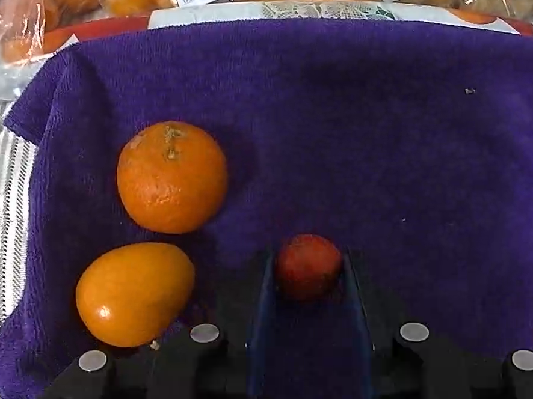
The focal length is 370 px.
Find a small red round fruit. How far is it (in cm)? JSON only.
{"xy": [308, 266], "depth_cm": 11.4}
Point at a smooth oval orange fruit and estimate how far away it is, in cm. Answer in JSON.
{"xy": [134, 294], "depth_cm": 9.5}
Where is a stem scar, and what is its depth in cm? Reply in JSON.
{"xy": [172, 134], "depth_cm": 12.0}
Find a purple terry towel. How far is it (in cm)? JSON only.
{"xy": [373, 124], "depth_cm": 17.0}
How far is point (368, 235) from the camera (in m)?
0.144
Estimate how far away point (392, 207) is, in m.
0.151
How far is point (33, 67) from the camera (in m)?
0.133
